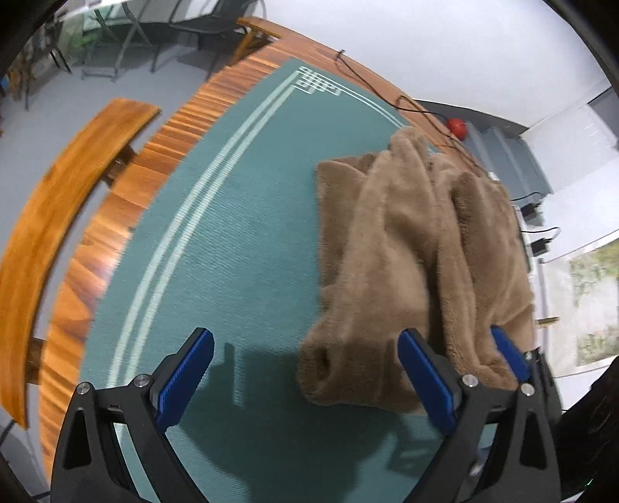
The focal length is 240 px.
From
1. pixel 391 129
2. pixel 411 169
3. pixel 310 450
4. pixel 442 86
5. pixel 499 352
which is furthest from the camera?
pixel 442 86

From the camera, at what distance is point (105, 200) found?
0.140 meters

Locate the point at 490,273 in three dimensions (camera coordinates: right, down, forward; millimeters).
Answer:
(139, 7, 139)

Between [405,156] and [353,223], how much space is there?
10.0 centimetres

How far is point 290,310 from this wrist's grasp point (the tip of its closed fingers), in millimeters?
48

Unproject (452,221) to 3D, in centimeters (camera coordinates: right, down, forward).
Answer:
(11.5, -3.3, 15.7)

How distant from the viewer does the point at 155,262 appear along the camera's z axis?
0.147 m

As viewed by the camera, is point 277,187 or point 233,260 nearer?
point 233,260

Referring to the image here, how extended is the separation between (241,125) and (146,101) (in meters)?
1.412

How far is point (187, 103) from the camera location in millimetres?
196

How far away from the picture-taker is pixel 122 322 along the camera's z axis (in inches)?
4.92

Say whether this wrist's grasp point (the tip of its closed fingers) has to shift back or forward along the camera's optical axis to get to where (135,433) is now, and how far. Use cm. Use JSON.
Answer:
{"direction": "back", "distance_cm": 9.2}

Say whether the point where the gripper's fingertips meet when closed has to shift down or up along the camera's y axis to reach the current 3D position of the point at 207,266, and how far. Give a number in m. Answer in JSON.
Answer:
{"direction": "up", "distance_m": 0.033}

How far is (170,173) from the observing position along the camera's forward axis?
16.8 centimetres

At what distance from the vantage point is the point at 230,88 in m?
0.224

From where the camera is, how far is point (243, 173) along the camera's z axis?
0.638 feet

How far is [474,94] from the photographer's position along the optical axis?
1137 millimetres

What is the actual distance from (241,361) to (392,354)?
100 mm

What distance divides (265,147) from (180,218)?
0.110 metres

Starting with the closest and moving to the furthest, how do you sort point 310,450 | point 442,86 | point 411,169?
point 310,450 → point 411,169 → point 442,86

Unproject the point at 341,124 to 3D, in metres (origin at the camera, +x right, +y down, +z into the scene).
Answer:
(0.048, -0.184, 0.272)

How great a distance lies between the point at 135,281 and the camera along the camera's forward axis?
137 mm

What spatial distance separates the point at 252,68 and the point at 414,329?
0.373 meters

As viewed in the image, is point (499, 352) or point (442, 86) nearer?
point (499, 352)

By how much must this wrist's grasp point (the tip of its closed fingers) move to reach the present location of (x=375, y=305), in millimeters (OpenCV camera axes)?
(41, -11, 3)

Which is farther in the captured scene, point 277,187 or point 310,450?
point 277,187

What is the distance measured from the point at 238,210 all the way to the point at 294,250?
56mm
